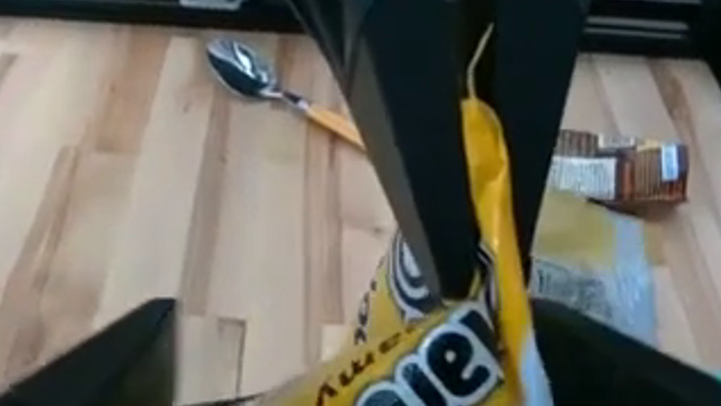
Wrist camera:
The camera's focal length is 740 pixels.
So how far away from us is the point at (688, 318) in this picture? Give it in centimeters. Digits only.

46.5

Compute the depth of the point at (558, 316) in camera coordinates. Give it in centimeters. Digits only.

10.1

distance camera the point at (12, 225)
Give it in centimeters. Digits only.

45.0

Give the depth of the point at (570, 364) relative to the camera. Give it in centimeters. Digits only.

9.4

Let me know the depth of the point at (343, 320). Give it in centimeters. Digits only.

43.3

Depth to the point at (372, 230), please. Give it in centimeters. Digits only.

48.3

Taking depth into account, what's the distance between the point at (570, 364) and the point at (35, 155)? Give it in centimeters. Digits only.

47.5

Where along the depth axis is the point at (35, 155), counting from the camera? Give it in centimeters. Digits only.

49.2

